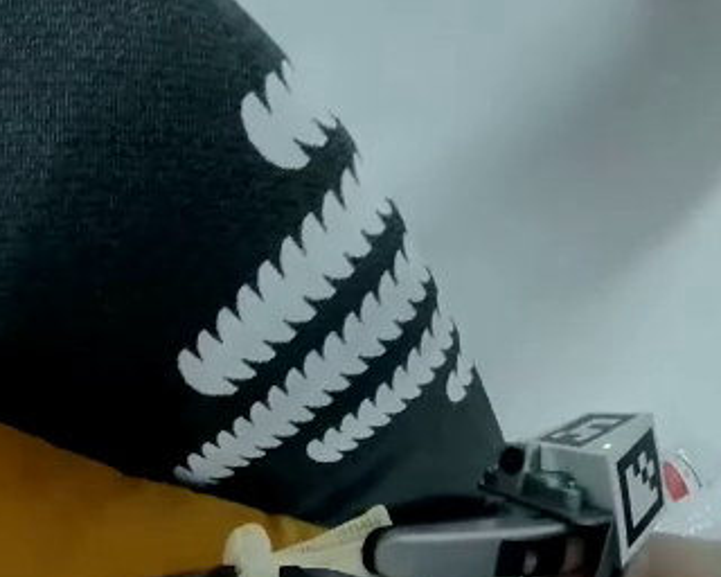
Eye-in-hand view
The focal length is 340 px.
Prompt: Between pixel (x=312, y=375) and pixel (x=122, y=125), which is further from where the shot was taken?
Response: Pixel (x=312, y=375).

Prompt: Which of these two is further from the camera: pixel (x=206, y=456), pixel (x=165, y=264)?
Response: Pixel (x=206, y=456).

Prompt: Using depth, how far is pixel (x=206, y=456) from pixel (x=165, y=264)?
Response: 6 in.

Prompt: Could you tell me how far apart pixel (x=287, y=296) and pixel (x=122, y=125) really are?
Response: 5 in.

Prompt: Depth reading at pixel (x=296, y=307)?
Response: 8 in.

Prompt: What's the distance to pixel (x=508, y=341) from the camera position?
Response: 16 in.

